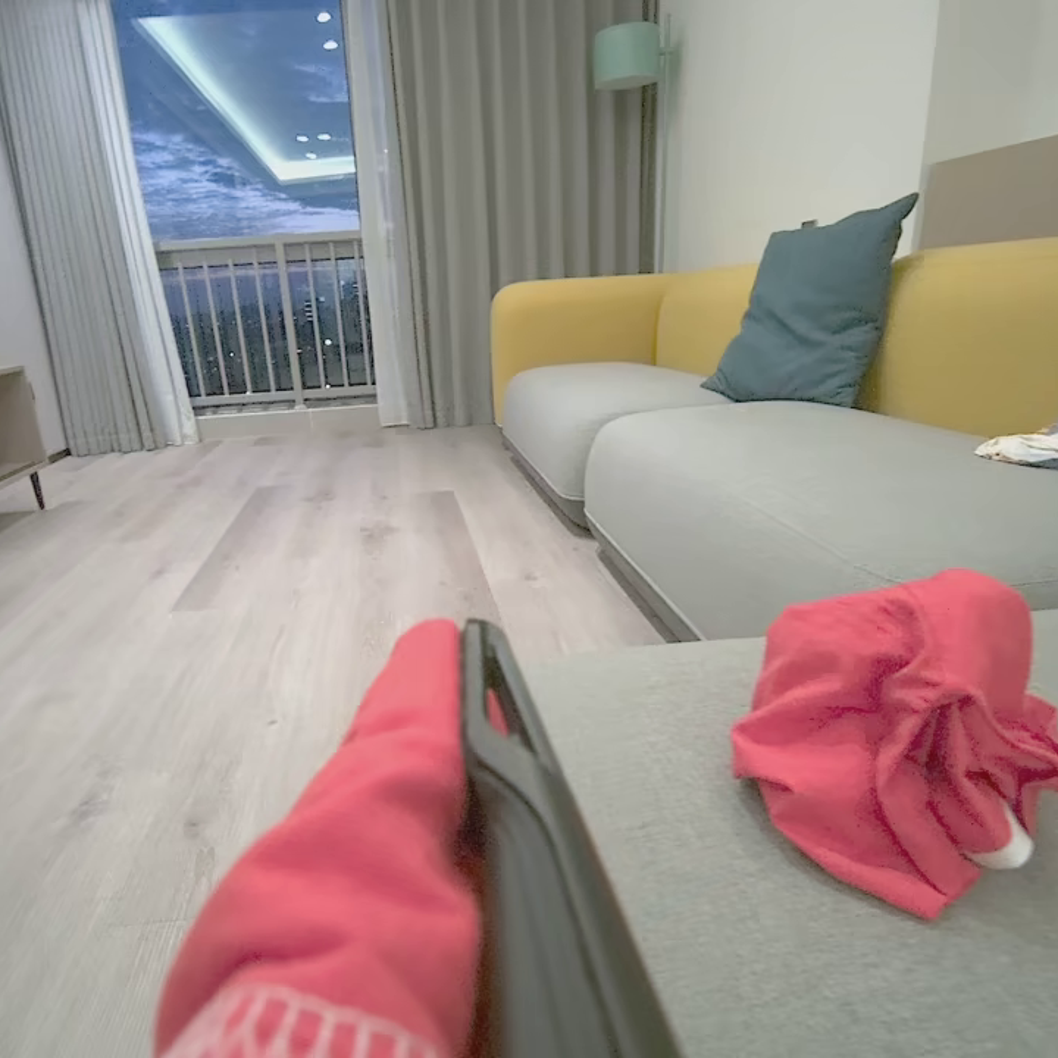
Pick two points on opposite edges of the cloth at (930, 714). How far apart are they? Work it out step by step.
Real size ~ 14.1 cm
Edge pixels: (775, 823), (1031, 645)
Size in the image = sqrt((1031 - 775)**2 + (823 - 645)**2) = 312 px
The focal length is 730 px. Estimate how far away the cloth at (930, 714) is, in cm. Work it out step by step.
Distance = focal length * real size / size in the image = 730 * 14.1 / 312 = 33.0 cm
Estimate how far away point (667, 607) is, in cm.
125.5
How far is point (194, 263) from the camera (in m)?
3.688
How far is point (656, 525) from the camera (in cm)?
129.7
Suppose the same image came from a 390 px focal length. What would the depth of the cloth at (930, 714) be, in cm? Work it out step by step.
Distance = focal length * real size / size in the image = 390 * 14.1 / 312 = 17.6 cm
